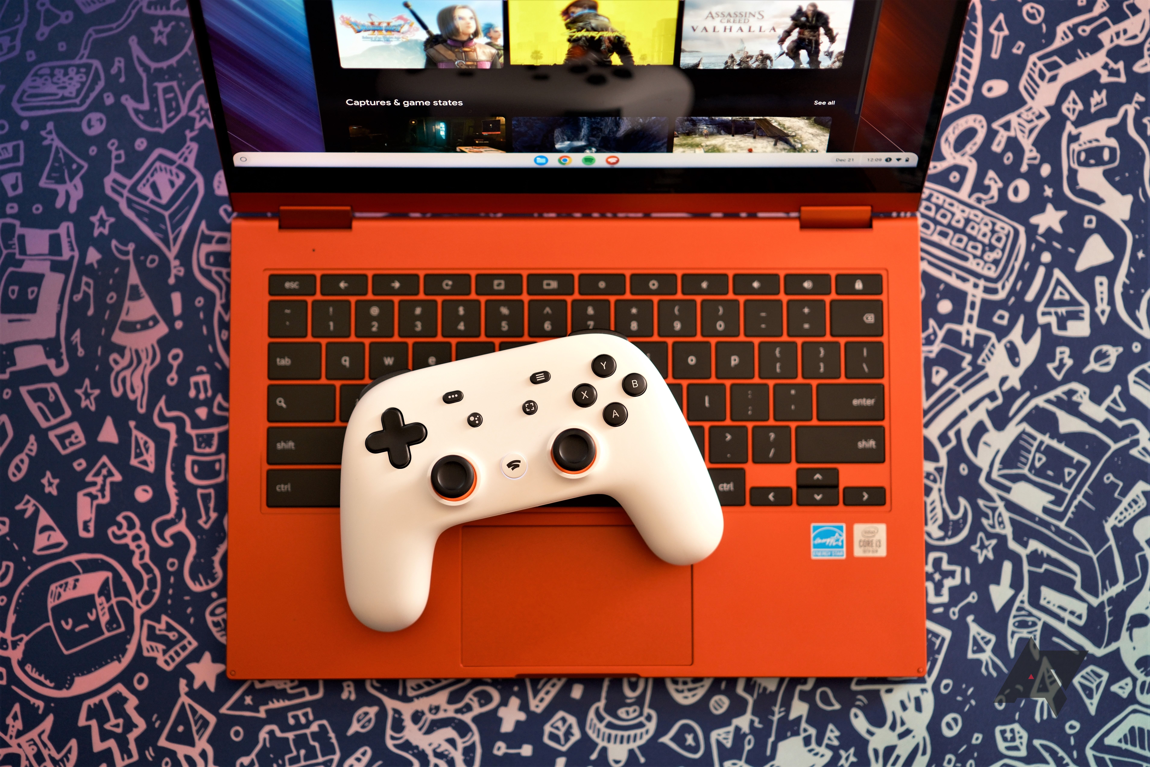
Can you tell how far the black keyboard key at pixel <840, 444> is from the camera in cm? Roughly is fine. roughly 38 cm
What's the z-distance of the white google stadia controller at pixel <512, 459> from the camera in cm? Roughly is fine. roughly 35 cm
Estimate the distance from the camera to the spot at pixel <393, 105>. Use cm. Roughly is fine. roughly 37 cm
